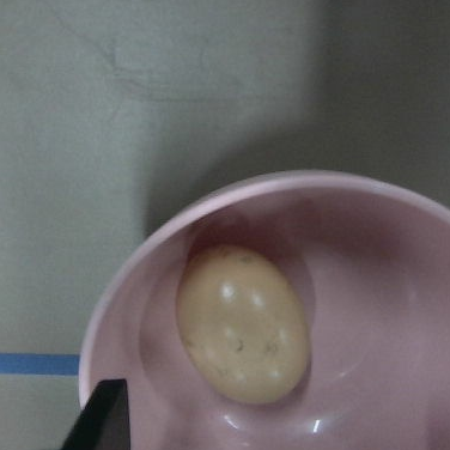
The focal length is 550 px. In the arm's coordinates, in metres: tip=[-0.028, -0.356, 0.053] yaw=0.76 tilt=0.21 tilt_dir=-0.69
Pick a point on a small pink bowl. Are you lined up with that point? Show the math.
Small pink bowl: at (415, 305)
Spot straight below the gripper: (286, 348)
Gap right in the image ≈ 0.049 m
Gap up in the image ≈ 0.003 m
Image right, in the arm's axes = (cos(yaw), sin(yaw)) = (cos(0.76), sin(0.76)) = (0.725, 0.689)
Image up, in the arm's axes = (-sin(yaw), cos(yaw)) = (-0.689, 0.725)
Move = gap right * image right + gap up * image up = 0.049 * (0.725, 0.689) + 0.003 * (-0.689, 0.725) = (0.033, 0.036) m
New position = tip + move = (-0.028, -0.356) + (0.033, 0.036) = (0.005, -0.320) m
Length of the move = sqrt(0.033^2 + 0.036^2) = 0.049 m
Lined up (within 0.02 m)? 0.049 >= 0.02, so no
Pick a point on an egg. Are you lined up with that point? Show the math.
Egg: at (242, 326)
Spot straight below the gripper: (286, 348)
Gap right in the image ≈ -0.014 m
Gap up in the image ≈ 0.008 m
Image right, in the arm's axes = (cos(yaw), sin(yaw)) = (cos(0.76), sin(0.76)) = (0.725, 0.689)
Image up, in the arm's axes = (-sin(yaw), cos(yaw)) = (-0.689, 0.725)
Move = gap right * image right + gap up * image up = -0.014 * (0.725, 0.689) + 0.008 * (-0.689, 0.725) = (-0.016, -0.004) m
New position = tip + move = (-0.028, -0.356) + (-0.016, -0.004) = (-0.044, -0.360) m
Length of the move = sqrt((-0.016)^2 + (-0.004)^2) = 0.016 m
Lined up (within 0.02 m)? 0.016 < 0.02, so yes
